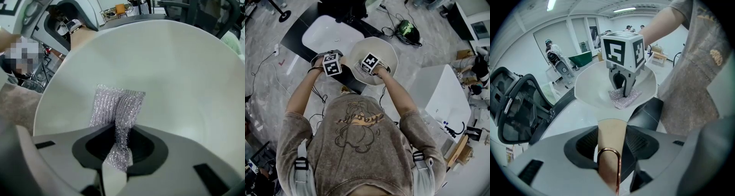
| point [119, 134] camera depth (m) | 0.099 |
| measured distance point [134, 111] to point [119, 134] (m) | 0.041 |
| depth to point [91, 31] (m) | 0.083 |
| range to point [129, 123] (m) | 0.095 |
